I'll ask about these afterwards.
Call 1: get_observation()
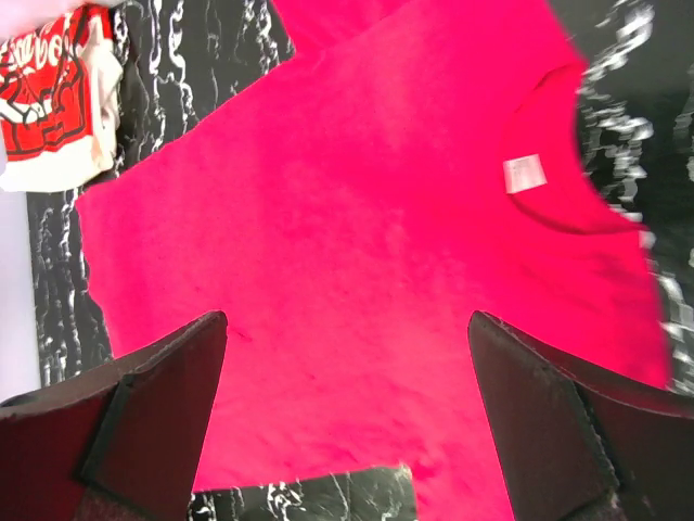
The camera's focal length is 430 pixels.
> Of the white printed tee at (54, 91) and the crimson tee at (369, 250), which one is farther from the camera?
white printed tee
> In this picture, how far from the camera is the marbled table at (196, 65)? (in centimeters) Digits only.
49.7
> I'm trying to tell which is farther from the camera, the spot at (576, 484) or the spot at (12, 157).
spot at (12, 157)
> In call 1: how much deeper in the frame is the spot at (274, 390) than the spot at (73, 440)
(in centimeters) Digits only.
39.8
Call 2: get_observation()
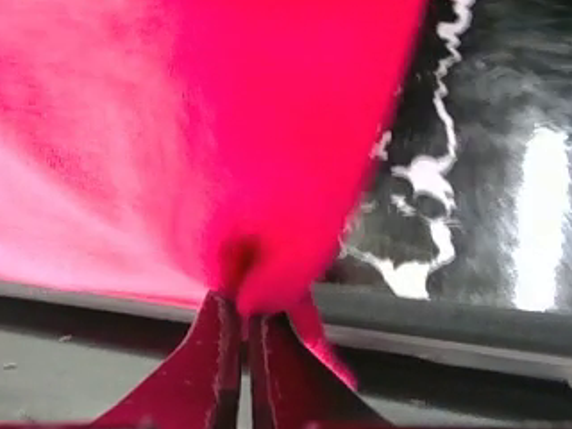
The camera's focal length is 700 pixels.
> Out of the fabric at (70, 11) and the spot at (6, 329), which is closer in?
fabric at (70, 11)
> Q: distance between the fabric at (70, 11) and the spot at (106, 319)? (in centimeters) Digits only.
11.6
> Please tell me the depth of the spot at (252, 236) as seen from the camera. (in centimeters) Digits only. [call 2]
13.6
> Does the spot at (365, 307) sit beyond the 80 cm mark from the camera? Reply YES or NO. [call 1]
NO
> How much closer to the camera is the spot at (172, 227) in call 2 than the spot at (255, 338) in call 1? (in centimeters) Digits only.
32.6
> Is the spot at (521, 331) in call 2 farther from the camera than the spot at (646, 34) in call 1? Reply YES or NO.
NO
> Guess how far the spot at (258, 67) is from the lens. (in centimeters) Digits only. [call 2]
11.5
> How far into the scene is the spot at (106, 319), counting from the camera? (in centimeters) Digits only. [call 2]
21.1
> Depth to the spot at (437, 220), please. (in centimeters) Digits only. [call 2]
13.2
